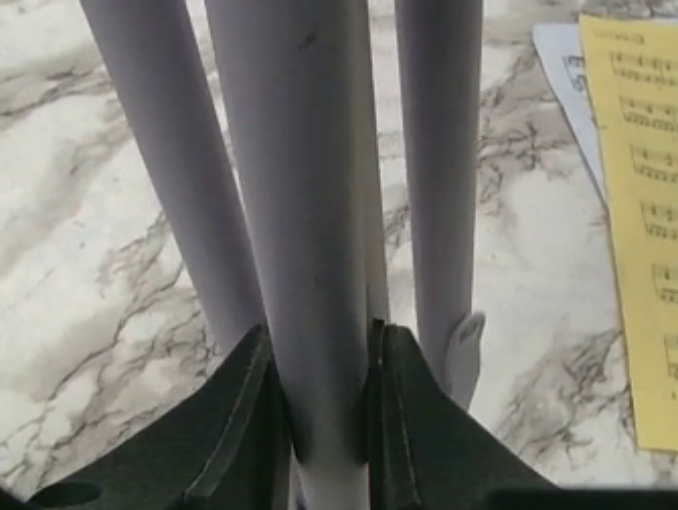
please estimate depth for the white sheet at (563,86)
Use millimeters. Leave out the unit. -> 482
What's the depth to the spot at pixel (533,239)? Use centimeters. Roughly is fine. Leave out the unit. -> 41
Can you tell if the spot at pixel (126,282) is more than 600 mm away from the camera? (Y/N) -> N.
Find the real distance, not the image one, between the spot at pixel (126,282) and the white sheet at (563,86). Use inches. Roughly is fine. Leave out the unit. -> 11
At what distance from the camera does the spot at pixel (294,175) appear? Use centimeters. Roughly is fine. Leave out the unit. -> 9
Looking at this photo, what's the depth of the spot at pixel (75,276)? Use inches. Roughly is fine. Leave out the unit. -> 15
